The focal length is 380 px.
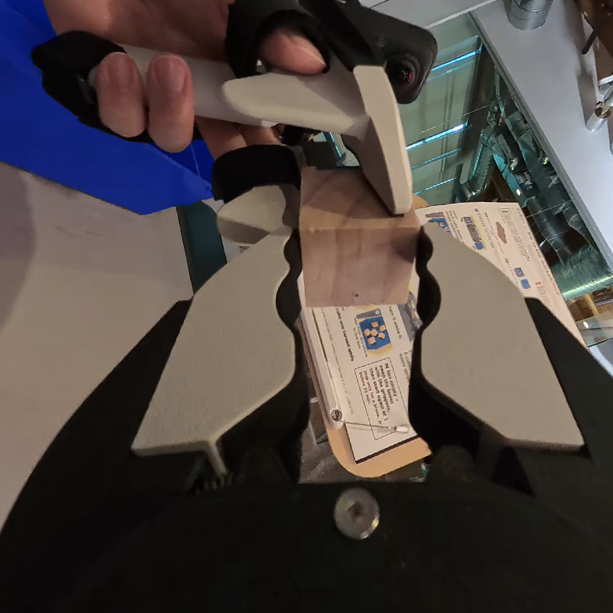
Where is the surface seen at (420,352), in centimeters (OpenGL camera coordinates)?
(2.4, -0.9, -7.8)

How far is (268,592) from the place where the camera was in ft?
0.165

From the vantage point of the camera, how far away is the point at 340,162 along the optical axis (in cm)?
459.5

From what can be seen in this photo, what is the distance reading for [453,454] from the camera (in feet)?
0.202

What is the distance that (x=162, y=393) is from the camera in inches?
3.10

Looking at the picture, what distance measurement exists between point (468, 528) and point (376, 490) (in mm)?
13

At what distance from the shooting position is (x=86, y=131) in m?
0.292

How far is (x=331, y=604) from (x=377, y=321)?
1.471 ft

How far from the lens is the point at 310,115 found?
0.118 metres

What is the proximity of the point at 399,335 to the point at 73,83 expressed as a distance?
41.0cm

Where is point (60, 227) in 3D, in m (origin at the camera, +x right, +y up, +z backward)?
(-0.208, 0.074, -0.360)

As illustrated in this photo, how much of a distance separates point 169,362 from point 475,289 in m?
0.071

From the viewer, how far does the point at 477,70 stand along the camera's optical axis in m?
3.881

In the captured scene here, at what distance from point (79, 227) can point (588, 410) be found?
1.368 feet

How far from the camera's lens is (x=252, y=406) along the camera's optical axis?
0.074 meters

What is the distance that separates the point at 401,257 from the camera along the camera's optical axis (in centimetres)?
12.2

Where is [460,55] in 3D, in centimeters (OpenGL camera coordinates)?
(173.2, 280.3, -364.2)
